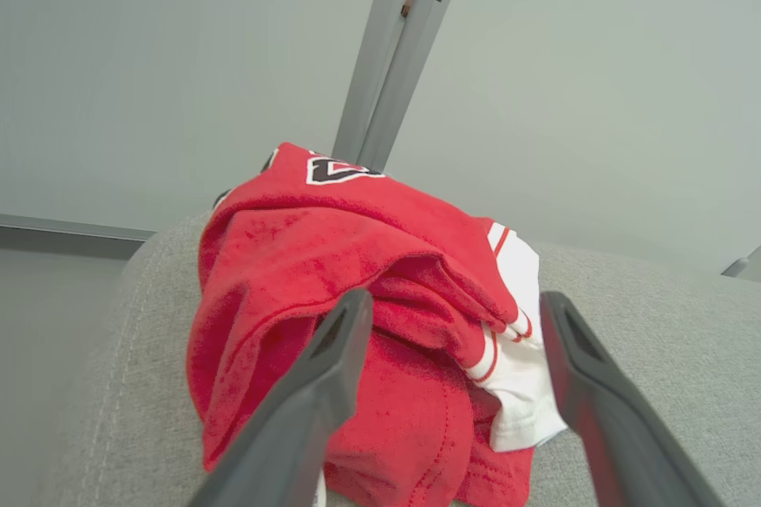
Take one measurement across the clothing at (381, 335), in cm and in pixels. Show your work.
Real span ≈ 13.1 cm
Endpoints: (341, 493), (418, 191)
Apparent span = √((418 - 341)² + (493 - 191)²) = 312 px
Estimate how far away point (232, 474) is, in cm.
6.2
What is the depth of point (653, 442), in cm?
6.7
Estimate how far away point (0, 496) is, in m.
0.380
